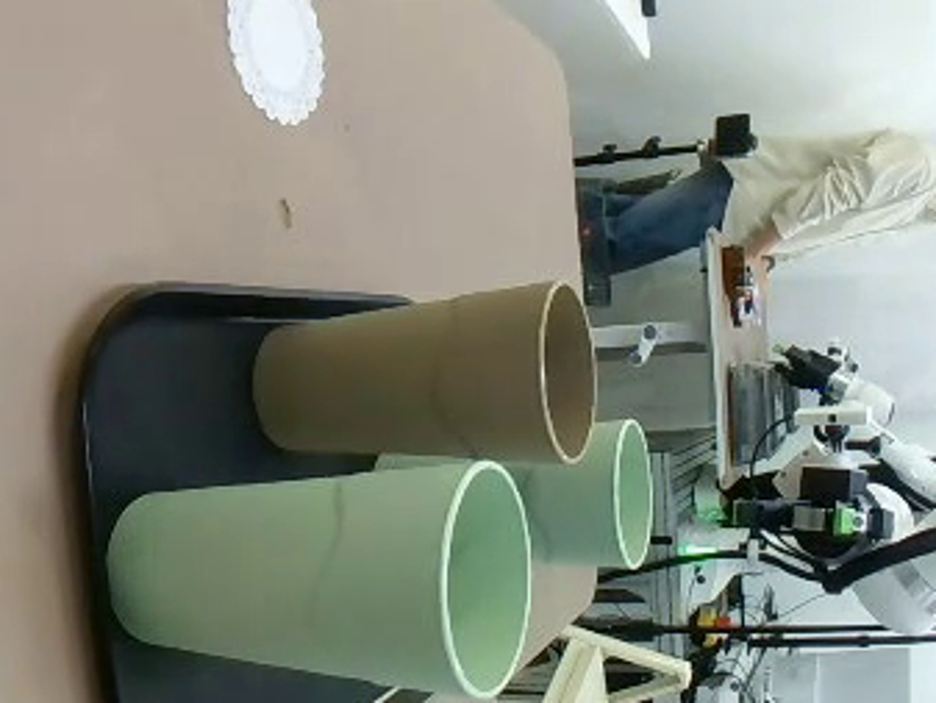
Q1. What does the mint cup located at (379, 576) measure across, in meters? Roughly is fine.
A1. approximately 0.07 meters

Q2. What's the real length of the mint cup located at (379, 576), longest dimension, in meters? Roughly is fine.
A2. approximately 0.16 meters

Q3. Could you estimate how far the mint cup located at (379, 576) is from the camera, in meters? Roughly is fine.
A3. approximately 0.32 meters

